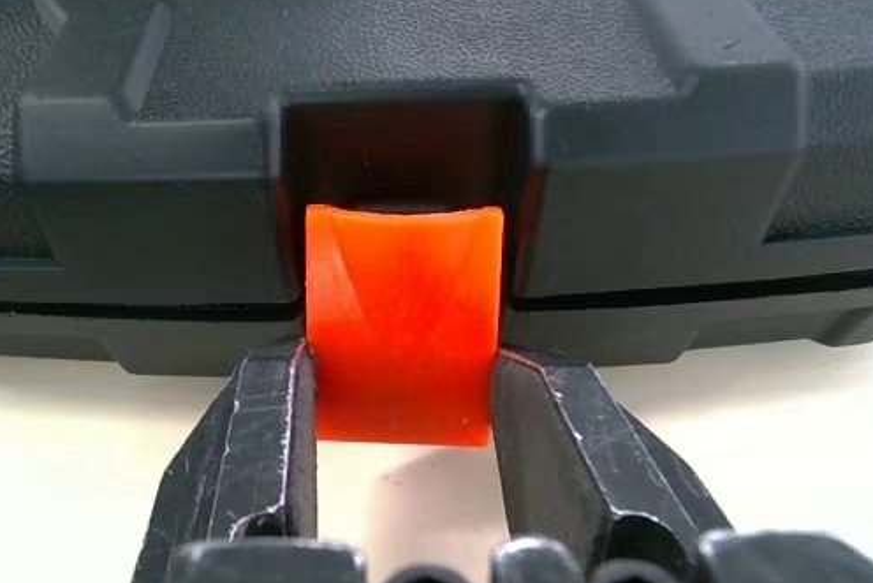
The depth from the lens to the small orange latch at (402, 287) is 97mm.
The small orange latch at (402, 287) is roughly 27mm across.
